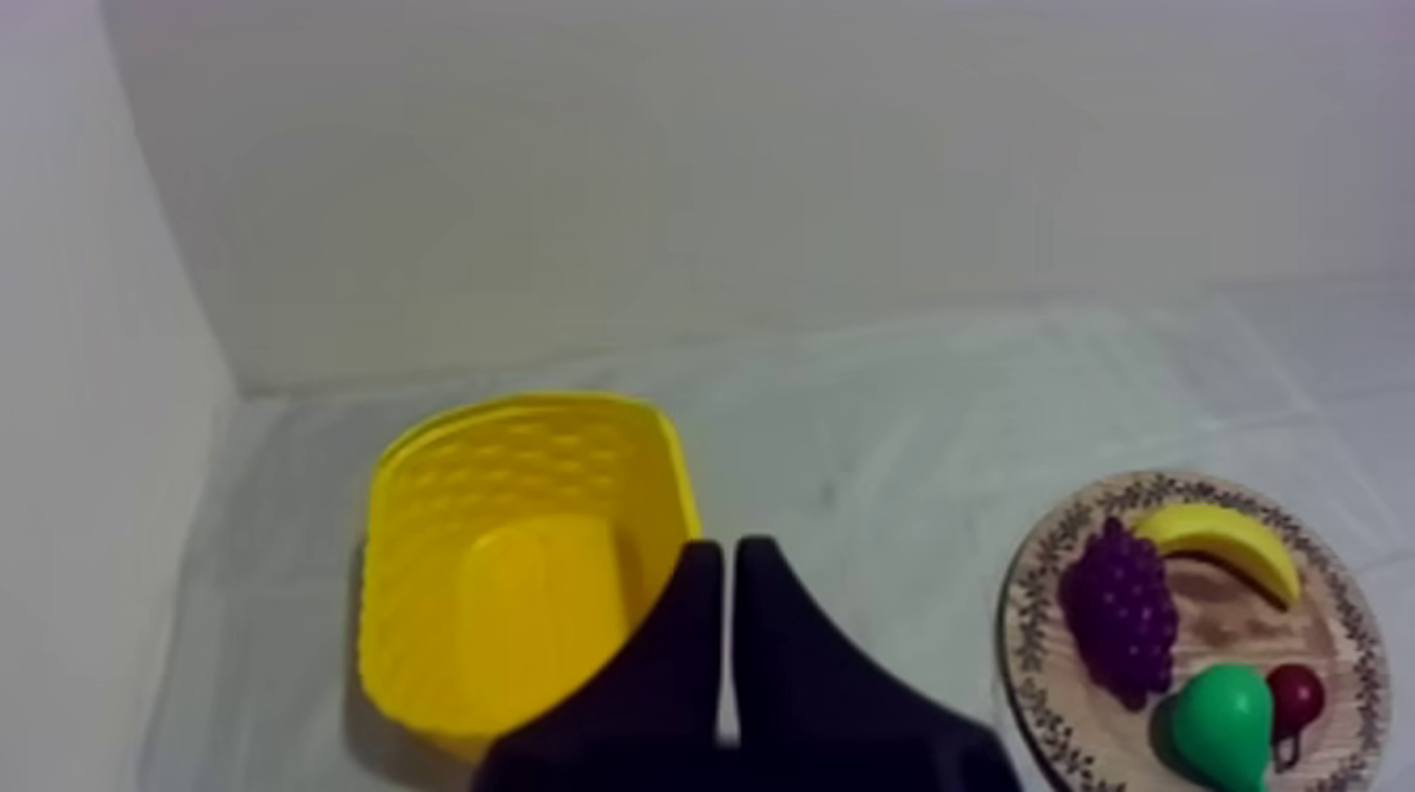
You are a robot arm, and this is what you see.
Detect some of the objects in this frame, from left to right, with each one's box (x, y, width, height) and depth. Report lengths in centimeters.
yellow plastic basket: [358, 394, 341, 364], 57.4 cm
round patterned plate: [1000, 472, 390, 320], 44.2 cm
purple grape bunch: [1061, 516, 116, 194], 47.0 cm
yellow toy banana: [1135, 503, 166, 104], 51.1 cm
green toy fruit: [1171, 664, 103, 128], 39.2 cm
red toy cherry: [1268, 664, 56, 107], 40.2 cm

